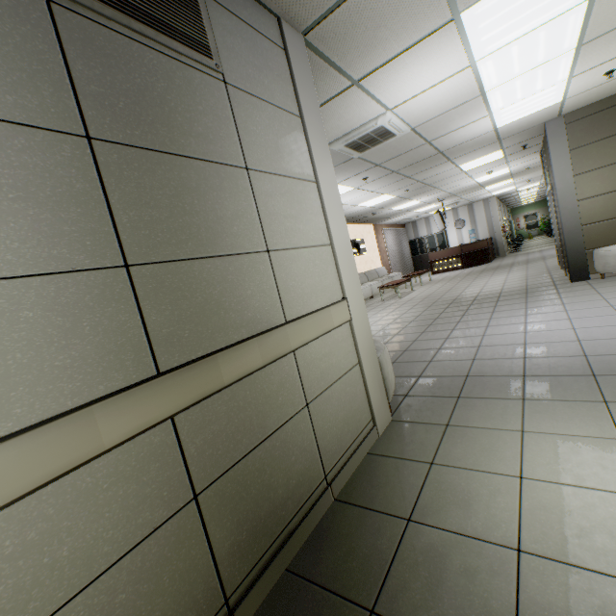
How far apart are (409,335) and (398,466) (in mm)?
3592

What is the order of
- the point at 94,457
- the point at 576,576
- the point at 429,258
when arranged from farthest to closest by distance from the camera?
the point at 429,258, the point at 576,576, the point at 94,457

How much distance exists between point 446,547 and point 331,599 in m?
0.59

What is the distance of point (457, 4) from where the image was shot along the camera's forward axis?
8.32 feet

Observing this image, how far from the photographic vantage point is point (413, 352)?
4.47 meters

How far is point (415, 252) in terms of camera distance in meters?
19.2

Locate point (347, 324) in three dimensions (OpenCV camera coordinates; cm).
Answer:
(32, 13, 246)

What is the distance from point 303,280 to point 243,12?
1742 mm

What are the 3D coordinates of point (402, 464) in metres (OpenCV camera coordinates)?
(0.66, 1.09, 2.14)

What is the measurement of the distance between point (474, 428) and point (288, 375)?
61.4 inches

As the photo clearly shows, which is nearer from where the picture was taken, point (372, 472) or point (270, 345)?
point (270, 345)

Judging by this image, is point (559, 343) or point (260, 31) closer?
point (260, 31)

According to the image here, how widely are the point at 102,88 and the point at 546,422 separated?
125 inches

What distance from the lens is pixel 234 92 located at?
1.80m

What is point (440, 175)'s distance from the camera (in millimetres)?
8562

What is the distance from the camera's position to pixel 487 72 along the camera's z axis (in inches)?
147

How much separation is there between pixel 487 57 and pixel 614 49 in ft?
6.79

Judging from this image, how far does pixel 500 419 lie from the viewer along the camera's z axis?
2.38 metres

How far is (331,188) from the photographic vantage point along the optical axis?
2.49 meters

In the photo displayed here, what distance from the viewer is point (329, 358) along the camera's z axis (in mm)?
2188

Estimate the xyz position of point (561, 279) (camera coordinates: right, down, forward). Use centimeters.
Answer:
(577, -65, 700)

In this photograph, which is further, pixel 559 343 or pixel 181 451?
pixel 559 343

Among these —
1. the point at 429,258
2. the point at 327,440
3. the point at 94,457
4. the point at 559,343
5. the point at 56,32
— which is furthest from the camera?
the point at 429,258
